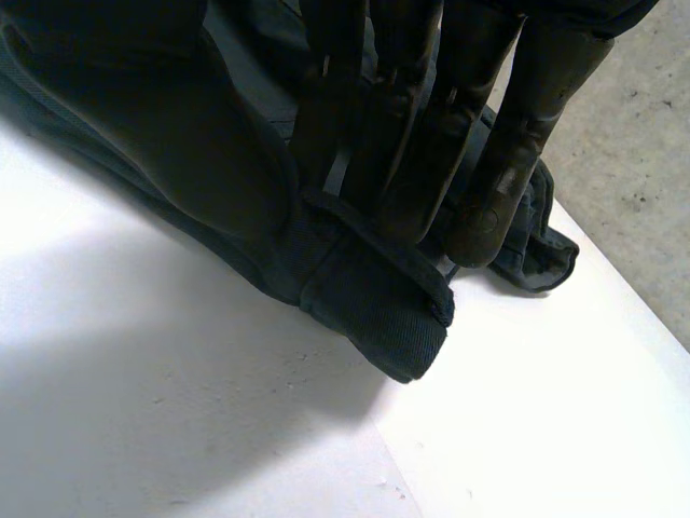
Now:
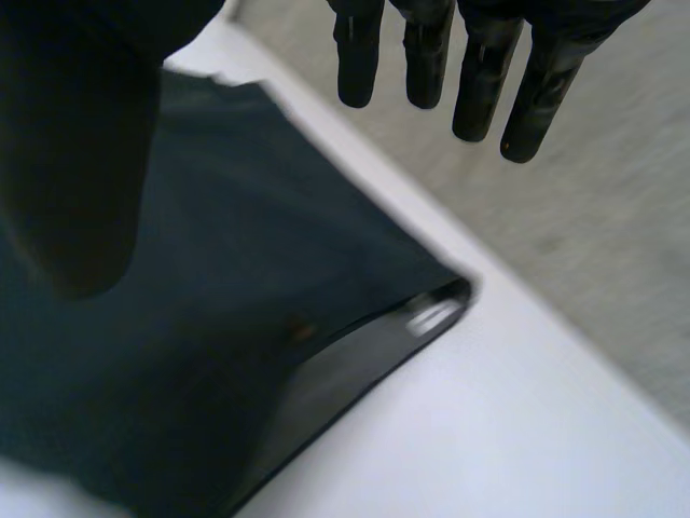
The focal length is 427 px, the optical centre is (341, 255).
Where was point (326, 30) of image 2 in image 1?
out of view
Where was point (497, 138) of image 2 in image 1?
[597, 78]
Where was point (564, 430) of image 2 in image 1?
[631, 386]
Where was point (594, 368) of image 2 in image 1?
[668, 344]
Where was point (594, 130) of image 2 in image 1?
out of view
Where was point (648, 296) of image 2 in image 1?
out of view
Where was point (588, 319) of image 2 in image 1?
[667, 294]
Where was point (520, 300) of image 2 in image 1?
[592, 256]
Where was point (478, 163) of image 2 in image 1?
[568, 106]
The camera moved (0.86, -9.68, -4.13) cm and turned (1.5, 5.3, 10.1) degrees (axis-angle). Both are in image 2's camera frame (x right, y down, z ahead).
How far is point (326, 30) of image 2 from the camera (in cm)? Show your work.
In image 1: out of view, so can't triangulate
Estimated depth ~ 78.5 cm
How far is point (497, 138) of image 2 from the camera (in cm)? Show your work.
In image 1: (597, 78)
Lens distortion: small
Without the rotation = (597, 78) rotated by (-1.5, -5.3, -10.1) degrees = (512, 62)
Disparity in y = 62 - 138 = -76 px
Pixels from centre = 62 - 255 = -193 px
Depth = (focal length * move down - pixels from centre * move ahead) / disparity = (427 * (-9.68) - (-193) * (-4.13)) / (-76) = (-4133.36 - 797.09) / (-76) = -4930.45 / (-76) = 64.9 cm
